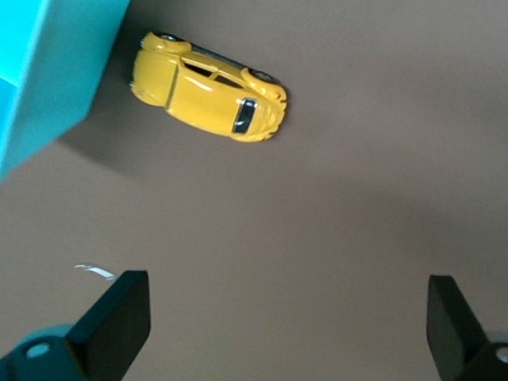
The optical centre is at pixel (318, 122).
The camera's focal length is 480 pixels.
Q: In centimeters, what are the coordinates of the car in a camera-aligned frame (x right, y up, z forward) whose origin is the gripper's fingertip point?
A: -4.9, 7.7, 13.2
